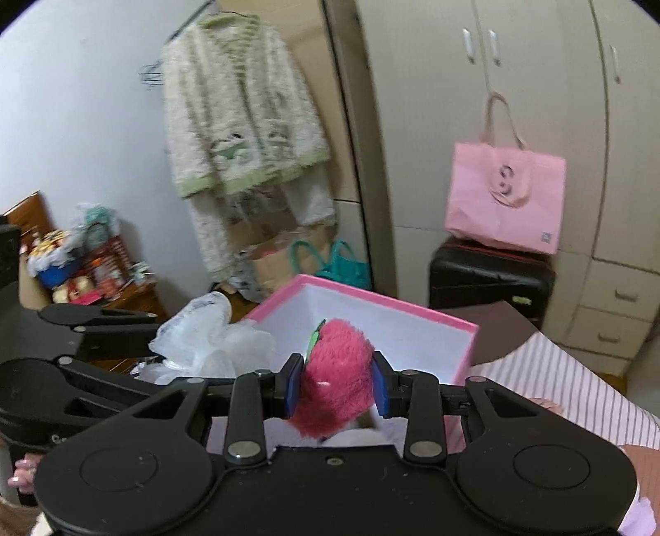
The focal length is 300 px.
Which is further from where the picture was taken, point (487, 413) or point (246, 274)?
point (246, 274)

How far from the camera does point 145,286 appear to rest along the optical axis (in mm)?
1017

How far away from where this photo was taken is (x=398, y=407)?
9.9 centimetres

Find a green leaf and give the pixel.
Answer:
[313,341]

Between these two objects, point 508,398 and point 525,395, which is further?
point 525,395

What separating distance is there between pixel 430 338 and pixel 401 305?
1.69 inches

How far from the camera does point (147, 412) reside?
6.7 centimetres

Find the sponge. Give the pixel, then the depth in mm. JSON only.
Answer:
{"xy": [206, 334], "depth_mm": 155}

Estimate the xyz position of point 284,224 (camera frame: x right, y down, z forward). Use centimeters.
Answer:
(-23.4, -32.4, 142.5)

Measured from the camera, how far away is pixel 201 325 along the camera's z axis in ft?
0.515

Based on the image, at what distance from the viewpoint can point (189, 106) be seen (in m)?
0.721

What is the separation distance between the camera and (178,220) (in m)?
1.385

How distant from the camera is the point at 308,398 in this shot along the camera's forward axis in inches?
5.16

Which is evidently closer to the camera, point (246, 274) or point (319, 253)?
point (319, 253)

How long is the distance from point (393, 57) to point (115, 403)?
981mm

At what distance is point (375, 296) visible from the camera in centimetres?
29.8

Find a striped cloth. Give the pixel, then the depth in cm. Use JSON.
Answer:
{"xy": [578, 384], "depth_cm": 27.1}

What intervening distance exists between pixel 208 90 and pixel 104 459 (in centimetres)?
101.5

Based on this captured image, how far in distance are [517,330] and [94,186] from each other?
1.549 meters

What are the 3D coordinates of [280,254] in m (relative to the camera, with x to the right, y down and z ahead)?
(-0.201, -0.142, 1.138)
